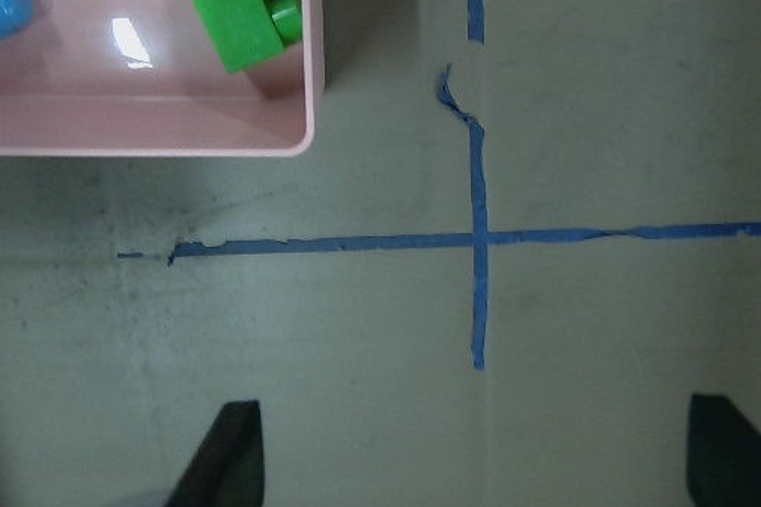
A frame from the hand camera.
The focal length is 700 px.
Along the tool axis, the green block sits beyond the tool tip by 25.6 centimeters.
The vertical component of the green block's offset from the gripper axis, in the wrist image, is 11.6 centimeters up.
The lateral shift required before the jaws line up with the green block is 11.1 centimeters left.
